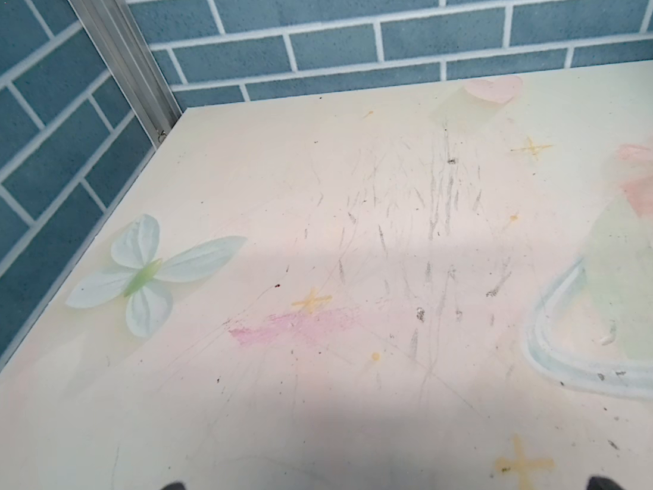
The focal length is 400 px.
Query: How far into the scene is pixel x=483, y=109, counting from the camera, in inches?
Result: 13.3 in.
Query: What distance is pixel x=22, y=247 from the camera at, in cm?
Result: 36.7 cm.
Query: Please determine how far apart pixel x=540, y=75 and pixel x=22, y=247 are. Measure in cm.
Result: 46.8 cm.
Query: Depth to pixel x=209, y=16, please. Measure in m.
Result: 0.424 m.
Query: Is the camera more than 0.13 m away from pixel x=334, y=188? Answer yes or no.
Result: Yes.
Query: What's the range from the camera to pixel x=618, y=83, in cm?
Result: 31.9 cm.
